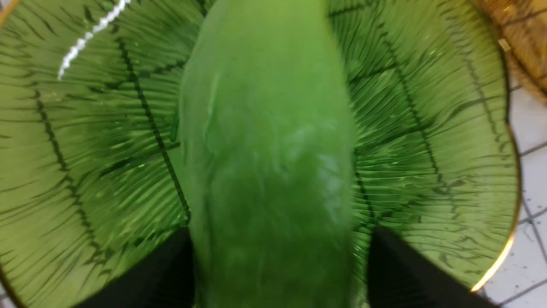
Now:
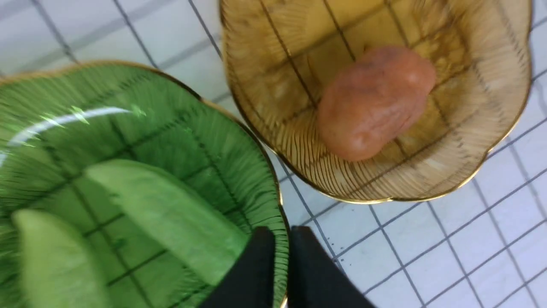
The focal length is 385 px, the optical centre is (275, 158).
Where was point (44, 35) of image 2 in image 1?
out of view
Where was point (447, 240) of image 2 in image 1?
out of view
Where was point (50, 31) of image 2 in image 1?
out of view
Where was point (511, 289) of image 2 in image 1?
out of view
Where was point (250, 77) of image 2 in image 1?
out of view
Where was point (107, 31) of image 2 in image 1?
out of view
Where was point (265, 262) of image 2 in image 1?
on the gripper
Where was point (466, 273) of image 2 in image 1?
out of view
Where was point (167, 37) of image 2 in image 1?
out of view
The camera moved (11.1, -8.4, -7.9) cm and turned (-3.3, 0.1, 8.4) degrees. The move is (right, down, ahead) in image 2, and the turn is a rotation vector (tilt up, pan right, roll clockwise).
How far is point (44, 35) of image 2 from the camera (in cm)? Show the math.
Same point in image 1: out of view, so can't triangulate
Estimated depth ≈ 28.7 cm
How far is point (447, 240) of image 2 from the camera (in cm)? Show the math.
Same point in image 1: out of view, so can't triangulate
Estimated depth ≈ 35.5 cm
